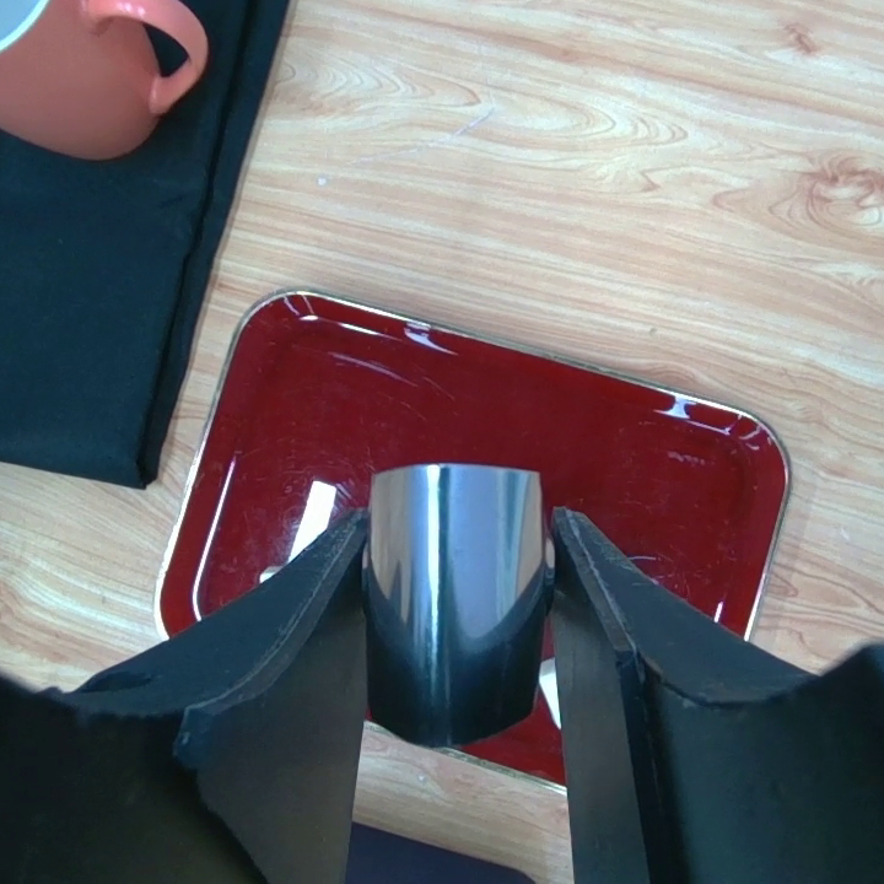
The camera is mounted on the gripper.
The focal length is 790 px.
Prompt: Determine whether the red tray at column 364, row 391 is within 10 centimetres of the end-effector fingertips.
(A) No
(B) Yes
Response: A

